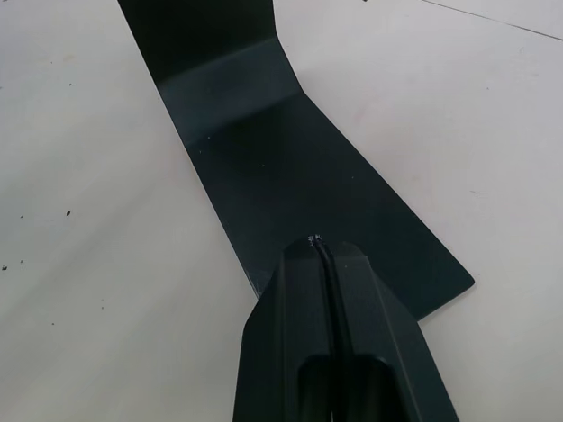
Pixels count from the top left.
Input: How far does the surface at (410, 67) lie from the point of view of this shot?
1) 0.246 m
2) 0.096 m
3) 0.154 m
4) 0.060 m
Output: 3) 0.154 m
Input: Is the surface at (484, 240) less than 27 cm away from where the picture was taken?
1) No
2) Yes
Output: 2) Yes
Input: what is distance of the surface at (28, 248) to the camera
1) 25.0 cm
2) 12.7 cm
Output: 2) 12.7 cm
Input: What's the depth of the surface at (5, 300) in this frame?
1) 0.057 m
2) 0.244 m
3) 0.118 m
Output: 3) 0.118 m
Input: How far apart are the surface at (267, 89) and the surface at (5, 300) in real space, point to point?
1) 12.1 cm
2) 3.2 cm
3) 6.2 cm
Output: 1) 12.1 cm
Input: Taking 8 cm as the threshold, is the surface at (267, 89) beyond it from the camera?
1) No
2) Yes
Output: 2) Yes
